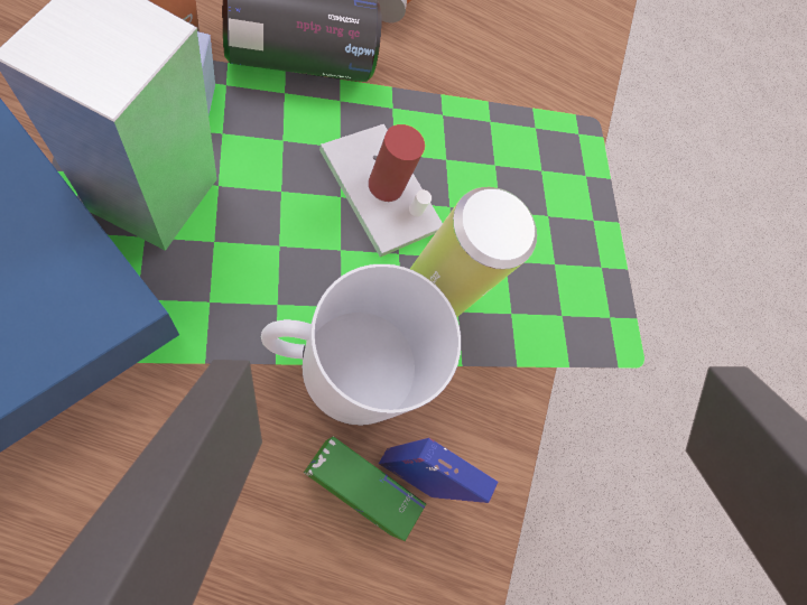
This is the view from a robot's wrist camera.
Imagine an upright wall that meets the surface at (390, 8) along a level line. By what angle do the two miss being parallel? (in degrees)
0°
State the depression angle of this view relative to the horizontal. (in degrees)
66°
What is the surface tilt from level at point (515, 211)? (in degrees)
0°
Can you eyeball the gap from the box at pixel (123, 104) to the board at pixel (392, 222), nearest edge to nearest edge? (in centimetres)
8.8 centimeters
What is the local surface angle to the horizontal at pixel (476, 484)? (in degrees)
1°
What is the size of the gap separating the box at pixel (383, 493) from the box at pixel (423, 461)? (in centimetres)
0.8 centimeters
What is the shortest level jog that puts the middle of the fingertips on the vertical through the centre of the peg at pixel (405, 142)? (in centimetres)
22.4 centimeters
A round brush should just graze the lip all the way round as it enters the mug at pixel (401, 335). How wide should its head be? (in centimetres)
8.7 centimeters
